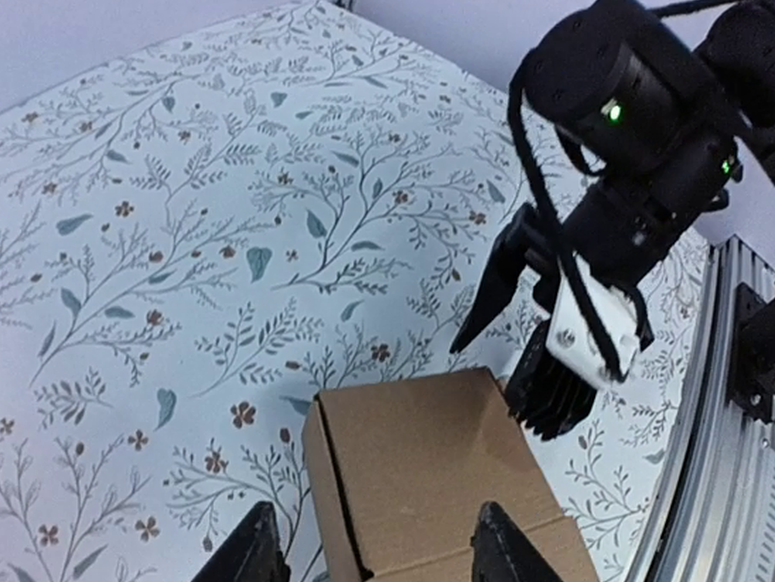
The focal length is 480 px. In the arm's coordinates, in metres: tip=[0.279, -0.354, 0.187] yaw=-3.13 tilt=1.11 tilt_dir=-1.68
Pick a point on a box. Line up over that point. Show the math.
Box: at (406, 456)
Where the gripper would land: (297, 571)
Offset right in the image: about 0.043 m
Offset up in the image: about 0.054 m
Image right, in the arm's axes = (cos(yaw), sin(yaw)) = (cos(-3.13), sin(-3.13)) = (-1.000, -0.012)
Image up, in the arm's axes = (-sin(yaw), cos(yaw)) = (0.012, -1.000)
Move = offset right * image right + offset up * image up = 0.043 * (-1.000, -0.012) + 0.054 * (0.012, -1.000) = (-0.042, -0.055) m
New position = tip + move = (0.279, -0.354) + (-0.042, -0.055) = (0.237, -0.409) m
Distance to move = sqrt((-0.042)^2 + (-0.055)^2) = 0.069 m
Already lined up (within 0.02 m)? 0.069 >= 0.02, so no
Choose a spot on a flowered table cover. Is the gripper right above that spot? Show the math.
Flowered table cover: at (243, 218)
Where the gripper would land: (297, 571)
Offset right in the image: about -0.067 m
Offset up in the image: about 0.256 m
Image right, in the arm's axes = (cos(yaw), sin(yaw)) = (cos(-3.13), sin(-3.13)) = (-1.000, -0.012)
Image up, in the arm's axes = (-sin(yaw), cos(yaw)) = (0.012, -1.000)
Move = offset right * image right + offset up * image up = -0.067 * (-1.000, -0.012) + 0.256 * (0.012, -1.000) = (0.070, -0.255) m
New position = tip + move = (0.279, -0.354) + (0.070, -0.255) = (0.349, -0.609) m
Distance to move = sqrt(0.070^2 + (-0.255)^2) = 0.264 m
Lined up (within 0.02 m)? 0.264 >= 0.02, so no
